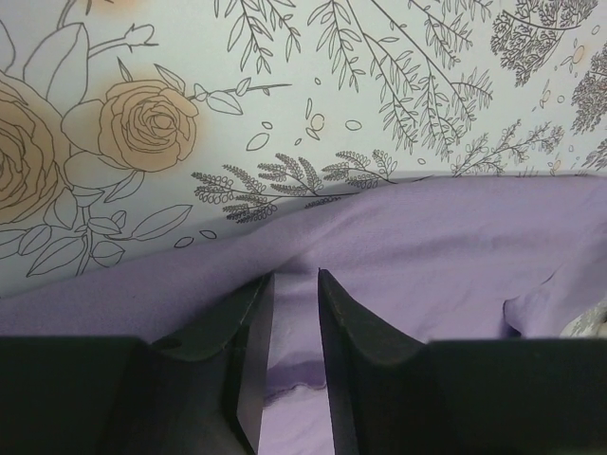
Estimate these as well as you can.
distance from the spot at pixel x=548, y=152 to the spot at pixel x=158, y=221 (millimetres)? About 231 mm.
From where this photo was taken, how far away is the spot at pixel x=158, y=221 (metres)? About 0.118 m.
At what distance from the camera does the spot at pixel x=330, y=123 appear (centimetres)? About 13.4 cm.
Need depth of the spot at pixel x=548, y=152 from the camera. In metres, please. About 0.226 m.
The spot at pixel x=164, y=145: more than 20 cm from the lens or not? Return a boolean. False
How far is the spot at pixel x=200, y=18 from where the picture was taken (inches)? About 3.8 in.
